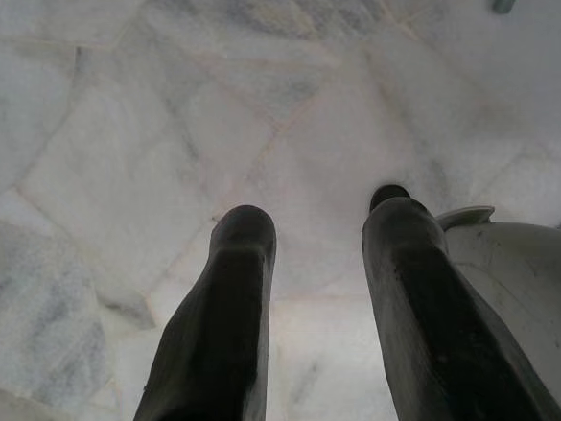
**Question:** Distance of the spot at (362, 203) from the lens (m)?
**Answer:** 0.586 m

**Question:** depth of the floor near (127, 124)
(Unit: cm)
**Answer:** 63.0 cm

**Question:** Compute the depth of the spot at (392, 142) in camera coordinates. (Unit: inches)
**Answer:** 22.5 in

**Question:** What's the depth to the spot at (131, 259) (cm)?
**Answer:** 65.3 cm

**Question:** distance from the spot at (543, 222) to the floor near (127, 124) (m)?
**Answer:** 0.651 m

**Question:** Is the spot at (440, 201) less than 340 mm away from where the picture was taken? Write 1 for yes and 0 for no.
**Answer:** 0

